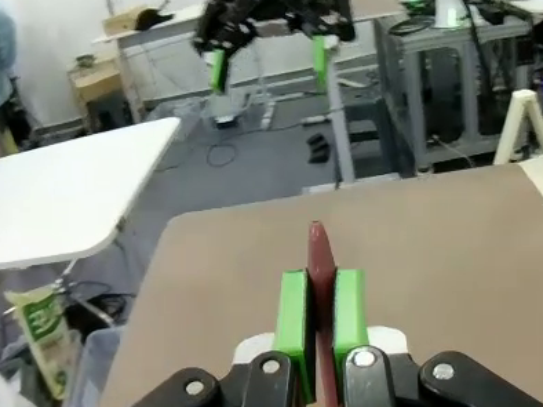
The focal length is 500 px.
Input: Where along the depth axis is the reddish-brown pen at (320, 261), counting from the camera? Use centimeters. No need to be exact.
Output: 15
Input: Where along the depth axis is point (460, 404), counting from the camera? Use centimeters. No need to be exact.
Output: 9
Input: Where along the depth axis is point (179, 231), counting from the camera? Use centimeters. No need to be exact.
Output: 82
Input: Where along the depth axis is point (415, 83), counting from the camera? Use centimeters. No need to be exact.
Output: 221
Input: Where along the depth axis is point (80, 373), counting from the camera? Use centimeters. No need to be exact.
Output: 166
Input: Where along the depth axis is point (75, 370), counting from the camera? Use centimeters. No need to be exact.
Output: 167
